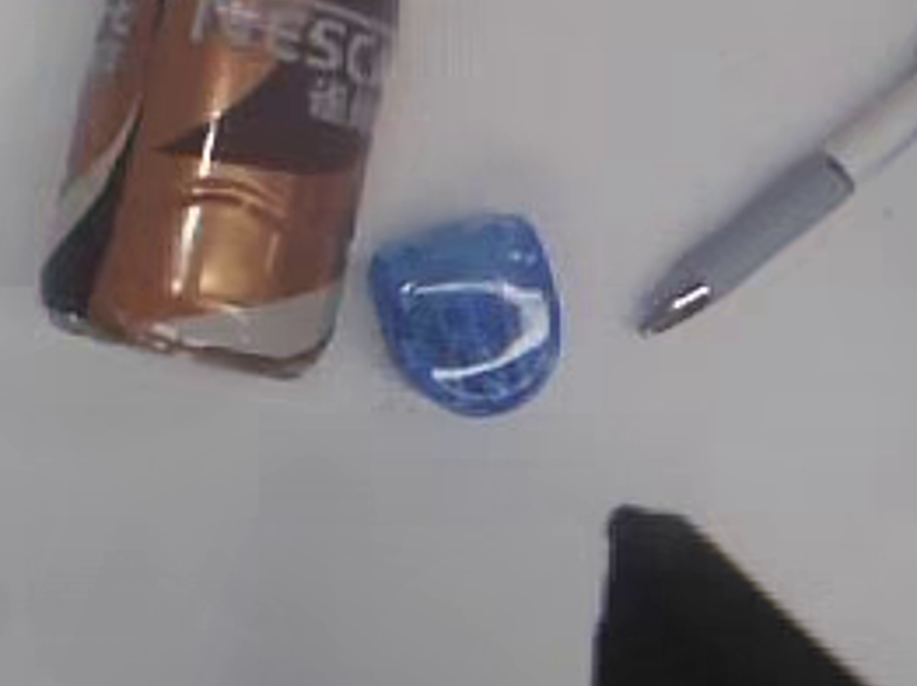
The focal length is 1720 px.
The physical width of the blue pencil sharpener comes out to 37 mm.
